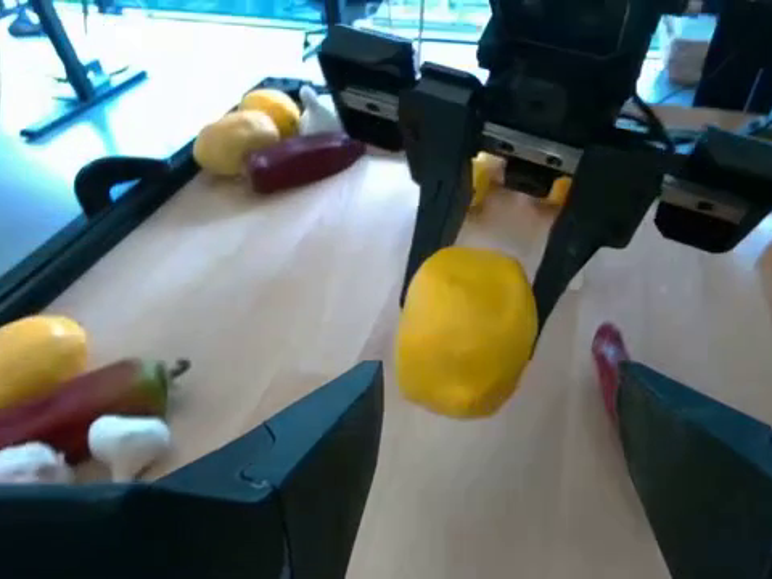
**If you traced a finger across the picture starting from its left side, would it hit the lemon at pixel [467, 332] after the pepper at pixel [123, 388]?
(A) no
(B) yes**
B

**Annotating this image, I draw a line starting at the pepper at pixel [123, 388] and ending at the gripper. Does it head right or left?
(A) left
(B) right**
B

